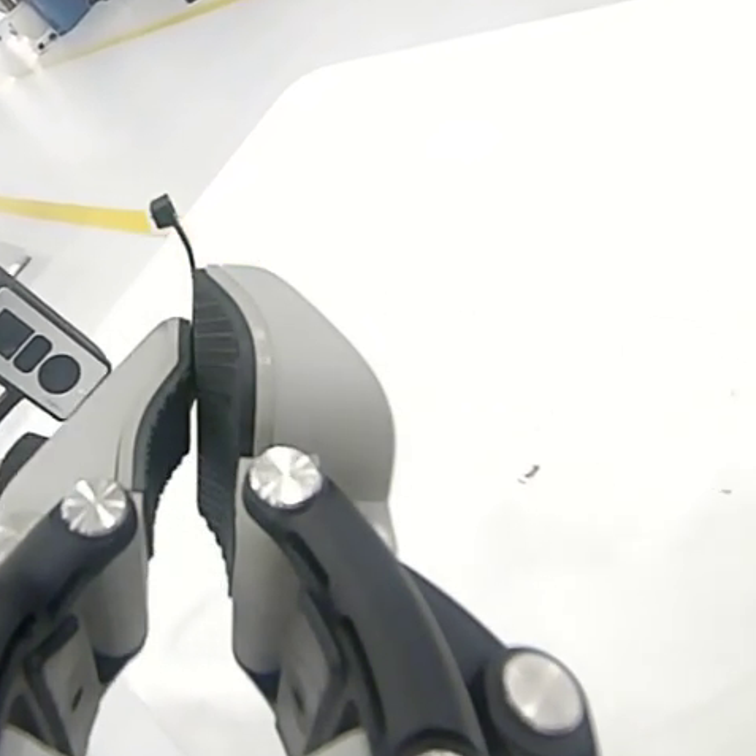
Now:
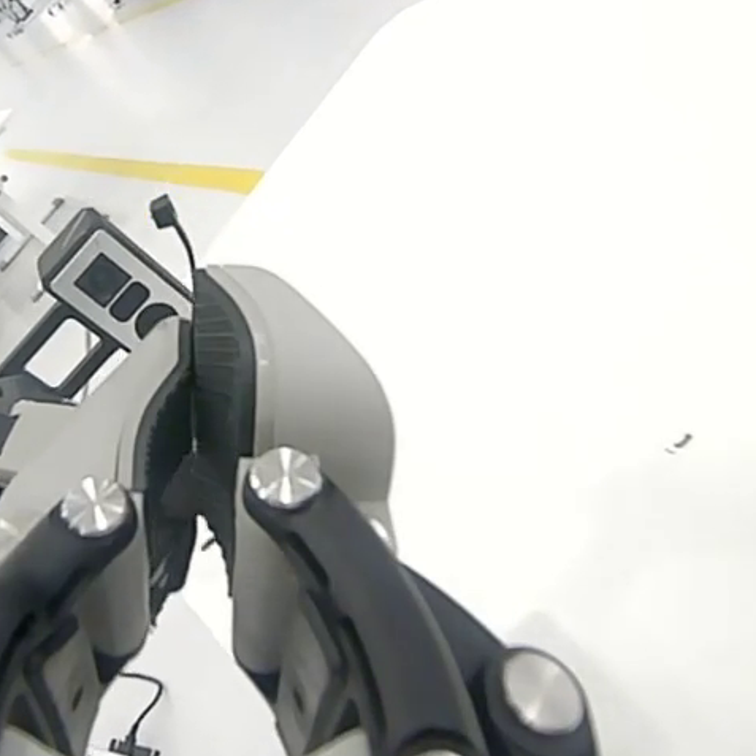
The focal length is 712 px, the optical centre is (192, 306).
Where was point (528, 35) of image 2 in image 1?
[411, 102]
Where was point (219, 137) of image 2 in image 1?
[140, 181]
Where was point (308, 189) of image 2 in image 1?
[216, 238]
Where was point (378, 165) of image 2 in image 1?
[280, 217]
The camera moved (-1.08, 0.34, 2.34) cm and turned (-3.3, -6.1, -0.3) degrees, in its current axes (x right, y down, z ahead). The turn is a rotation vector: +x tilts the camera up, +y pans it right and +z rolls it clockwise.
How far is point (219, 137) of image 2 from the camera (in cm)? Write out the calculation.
In image 1: (140, 181)
Lens distortion: small
With the camera's turn undone = (140, 181) rotated by (3.3, 6.1, 0.3) degrees = (217, 138)
Parallax in x = 217 - 219 = -2 px, too small to triangulate
Depth ≈ 274.7 cm
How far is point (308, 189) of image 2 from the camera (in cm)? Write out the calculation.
In image 1: (216, 238)
Lens distortion: small
With the camera's turn undone = (216, 238) rotated by (3.3, 6.1, 0.3) degrees = (293, 196)
Parallax in x = 293 - 308 = -15 px
Pixels from centre = 293 - 192 = 101 px
Depth = (focal length * move right - pixels from centre * move ahead) / parallax = (712 * (-1.08) - 101 * 2.34) / (-15) = (-768.96 - 236.34) / (-15) = -1005.3 / (-15) = 67.0 cm
